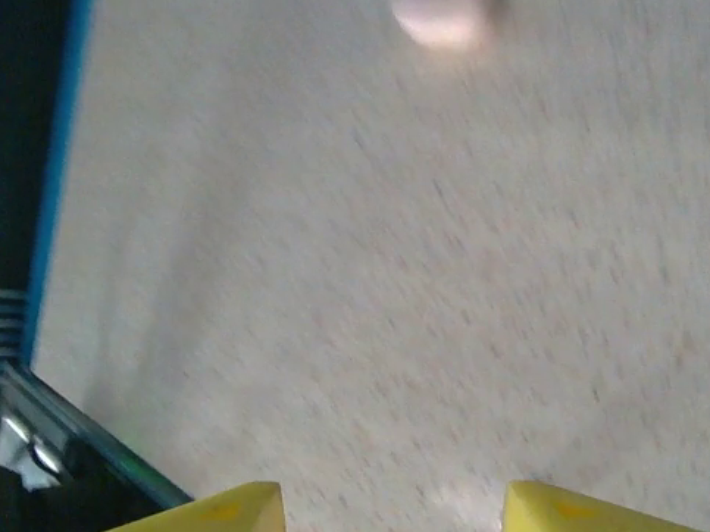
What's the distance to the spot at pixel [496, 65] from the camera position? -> Around 30.3 cm
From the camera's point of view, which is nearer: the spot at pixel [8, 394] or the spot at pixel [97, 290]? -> The spot at pixel [97, 290]
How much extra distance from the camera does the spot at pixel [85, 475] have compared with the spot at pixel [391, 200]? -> Around 19.3 cm
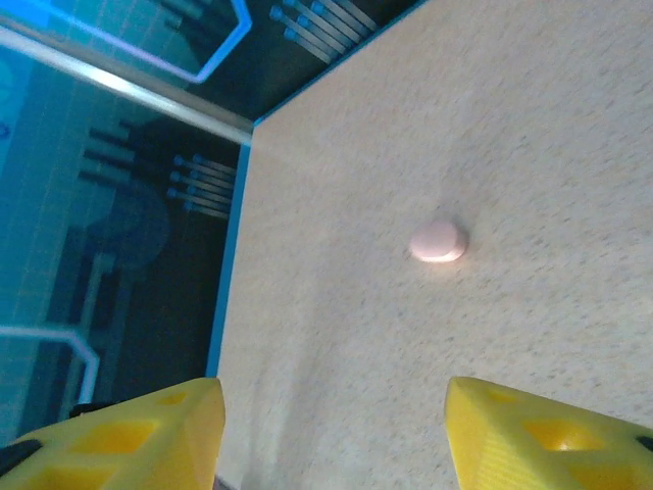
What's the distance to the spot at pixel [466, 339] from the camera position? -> Around 38.3 cm
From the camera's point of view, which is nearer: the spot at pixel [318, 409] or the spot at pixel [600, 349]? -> The spot at pixel [600, 349]
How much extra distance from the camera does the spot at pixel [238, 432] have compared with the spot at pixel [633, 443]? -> Around 61.0 cm
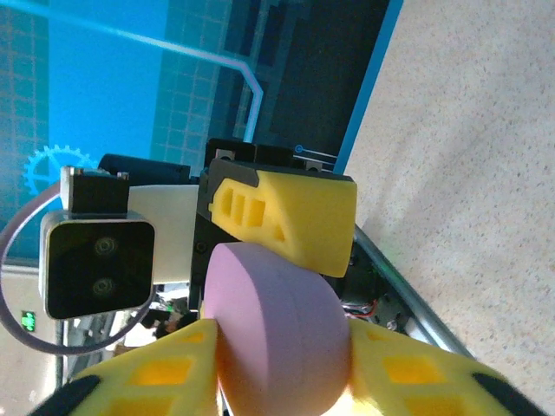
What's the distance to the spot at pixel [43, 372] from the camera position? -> Around 395.1 cm
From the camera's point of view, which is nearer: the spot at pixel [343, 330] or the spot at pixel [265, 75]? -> The spot at pixel [343, 330]
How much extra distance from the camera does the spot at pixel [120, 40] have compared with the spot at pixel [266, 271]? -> Around 53.6 cm
